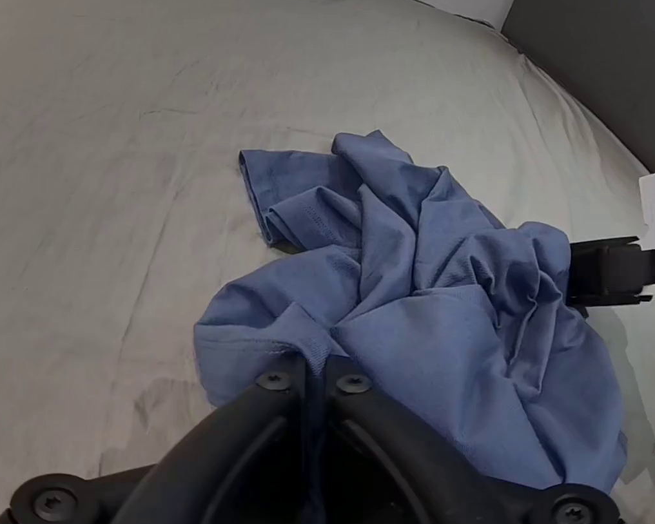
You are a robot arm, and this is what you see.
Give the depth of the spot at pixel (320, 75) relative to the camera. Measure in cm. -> The spot at pixel (320, 75) sits about 43.2 cm away.
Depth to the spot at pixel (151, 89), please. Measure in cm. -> Approximately 31.8 cm.
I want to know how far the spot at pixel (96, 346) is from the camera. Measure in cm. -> It's roughly 17.4 cm from the lens.
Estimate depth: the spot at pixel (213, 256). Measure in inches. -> It's about 9.1 in away.
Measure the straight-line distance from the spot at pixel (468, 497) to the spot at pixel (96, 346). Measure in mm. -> Straight line: 190 mm.
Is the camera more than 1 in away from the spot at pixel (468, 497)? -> Yes.
